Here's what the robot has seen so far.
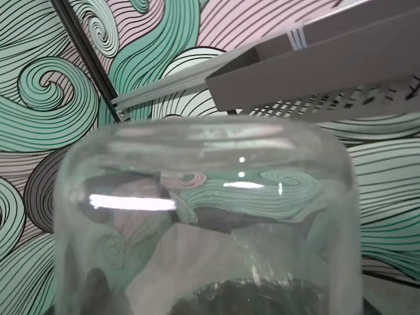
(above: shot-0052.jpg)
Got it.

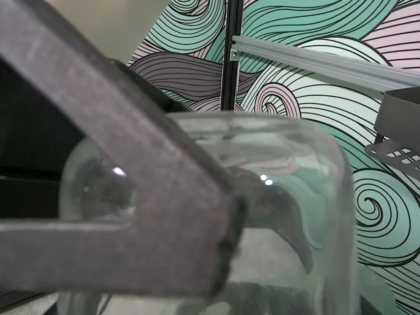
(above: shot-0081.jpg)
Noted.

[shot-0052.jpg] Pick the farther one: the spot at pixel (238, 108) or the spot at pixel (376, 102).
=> spot at pixel (238, 108)
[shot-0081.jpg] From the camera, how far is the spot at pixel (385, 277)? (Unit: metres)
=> 0.451
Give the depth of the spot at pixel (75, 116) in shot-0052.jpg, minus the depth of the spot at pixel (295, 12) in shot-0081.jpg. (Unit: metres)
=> 0.142
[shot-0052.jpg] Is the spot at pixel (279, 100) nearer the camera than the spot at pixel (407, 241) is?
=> yep
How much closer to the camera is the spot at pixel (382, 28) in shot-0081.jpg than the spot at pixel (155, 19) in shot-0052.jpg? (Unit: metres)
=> 0.094
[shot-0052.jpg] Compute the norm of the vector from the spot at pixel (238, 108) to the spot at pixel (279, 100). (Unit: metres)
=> 0.044
